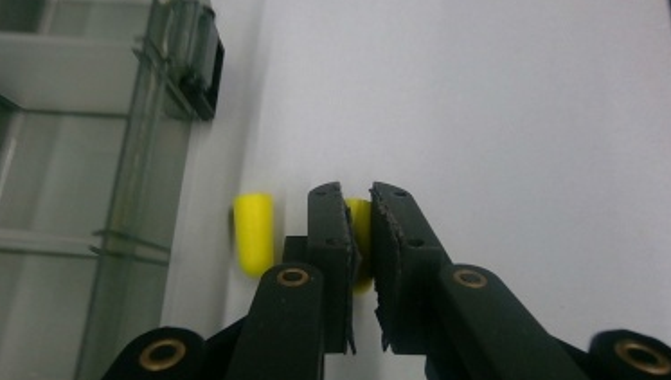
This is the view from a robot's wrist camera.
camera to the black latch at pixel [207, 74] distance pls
Estimated at 11.4 centimeters.

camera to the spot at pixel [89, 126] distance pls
Estimated at 13.2 centimeters.

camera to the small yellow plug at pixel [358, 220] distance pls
Estimated at 10.2 centimeters.

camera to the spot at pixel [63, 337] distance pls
Estimated at 11.5 centimeters.

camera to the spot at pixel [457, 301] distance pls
Estimated at 6.3 centimeters.

